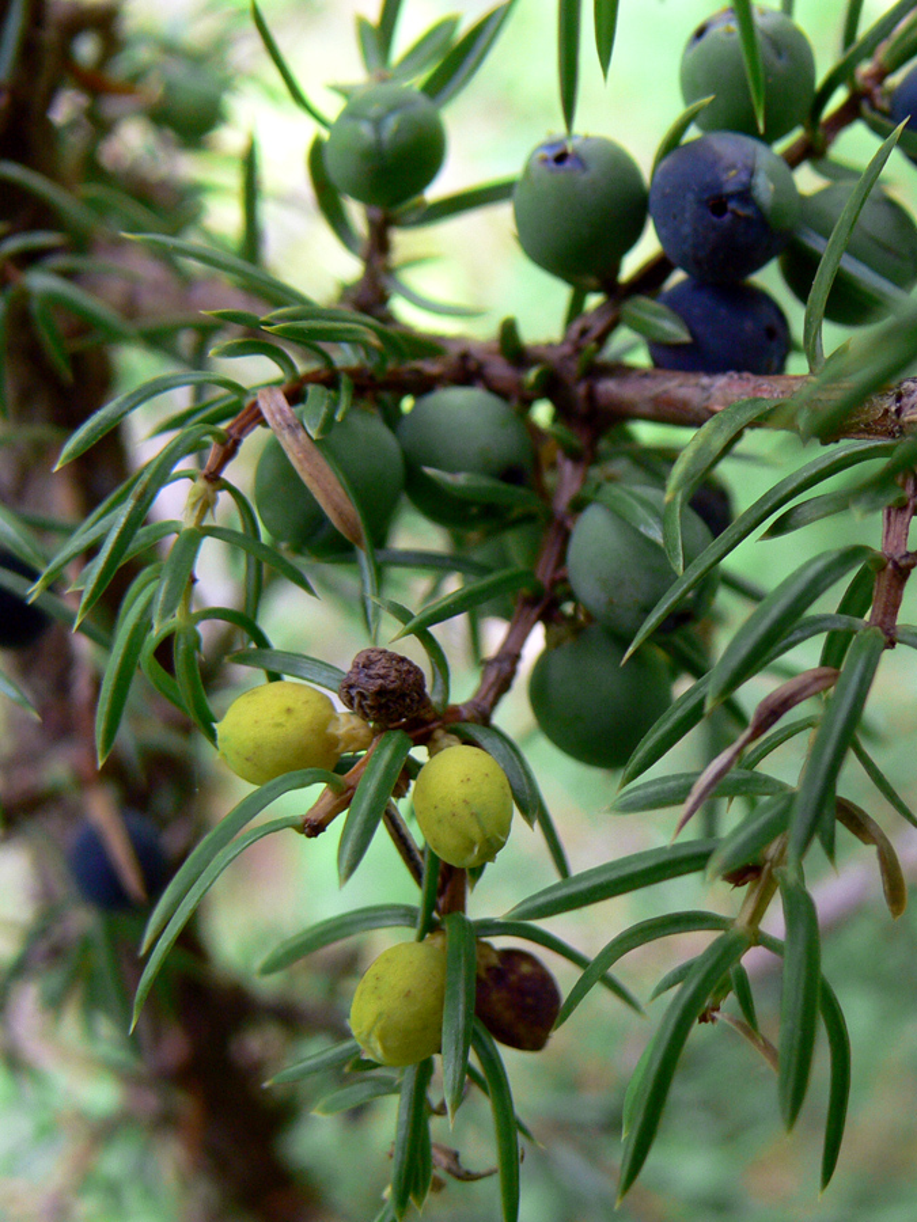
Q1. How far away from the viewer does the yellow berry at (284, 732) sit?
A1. From where the picture was taken, the yellow berry at (284, 732) is about 65 millimetres away.

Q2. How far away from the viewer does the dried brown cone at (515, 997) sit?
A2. From where the picture was taken, the dried brown cone at (515, 997) is about 69 millimetres away.

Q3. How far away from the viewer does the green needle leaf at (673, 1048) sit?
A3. From where the picture was taken, the green needle leaf at (673, 1048) is about 58 millimetres away.

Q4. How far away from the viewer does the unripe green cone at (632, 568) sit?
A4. From where the picture was taken, the unripe green cone at (632, 568) is about 73 millimetres away.

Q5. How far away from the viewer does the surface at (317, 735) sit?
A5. From where the picture was taken, the surface at (317, 735) is about 65 millimetres away.

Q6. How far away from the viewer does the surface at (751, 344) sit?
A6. From where the picture was taken, the surface at (751, 344) is about 79 millimetres away.

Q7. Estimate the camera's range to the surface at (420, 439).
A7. The estimated depth of the surface at (420, 439) from the camera is 81 millimetres.

